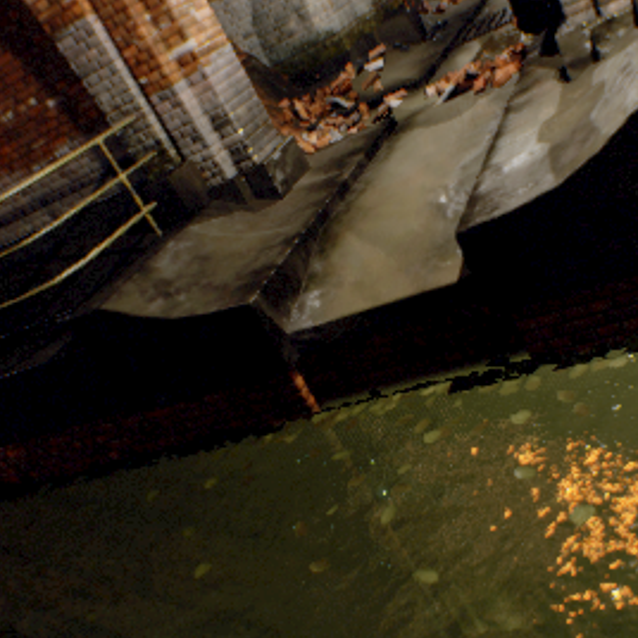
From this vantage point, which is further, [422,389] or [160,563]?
[160,563]

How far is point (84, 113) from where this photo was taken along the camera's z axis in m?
8.08

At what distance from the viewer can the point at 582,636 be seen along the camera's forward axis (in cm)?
668

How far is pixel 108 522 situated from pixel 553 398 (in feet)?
15.9

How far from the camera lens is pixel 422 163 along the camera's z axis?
23.5 feet

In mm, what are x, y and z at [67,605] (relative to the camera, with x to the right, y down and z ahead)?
(-2889, 3367, 9075)

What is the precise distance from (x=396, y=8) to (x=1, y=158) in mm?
8943

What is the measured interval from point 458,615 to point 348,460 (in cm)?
221

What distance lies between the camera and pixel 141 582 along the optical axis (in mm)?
8320

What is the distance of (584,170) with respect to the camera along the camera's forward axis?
4339mm

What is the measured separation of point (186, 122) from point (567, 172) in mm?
4328

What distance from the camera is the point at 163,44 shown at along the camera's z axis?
7.45 m

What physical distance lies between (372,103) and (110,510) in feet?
21.3

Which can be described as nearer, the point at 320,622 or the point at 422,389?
the point at 422,389

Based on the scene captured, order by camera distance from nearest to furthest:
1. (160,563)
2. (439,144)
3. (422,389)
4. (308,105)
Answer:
(422,389) < (439,144) < (160,563) < (308,105)

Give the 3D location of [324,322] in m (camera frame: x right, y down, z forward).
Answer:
(0.07, 0.04, 5.81)

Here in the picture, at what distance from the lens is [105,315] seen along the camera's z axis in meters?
6.21

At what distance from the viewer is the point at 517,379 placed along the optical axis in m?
5.13

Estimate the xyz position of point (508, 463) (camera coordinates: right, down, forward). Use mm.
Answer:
(1561, 1180, 6054)

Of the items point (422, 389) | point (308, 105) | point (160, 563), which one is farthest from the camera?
point (308, 105)

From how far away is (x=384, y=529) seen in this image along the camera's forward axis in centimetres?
666

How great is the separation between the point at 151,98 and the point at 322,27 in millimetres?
5282
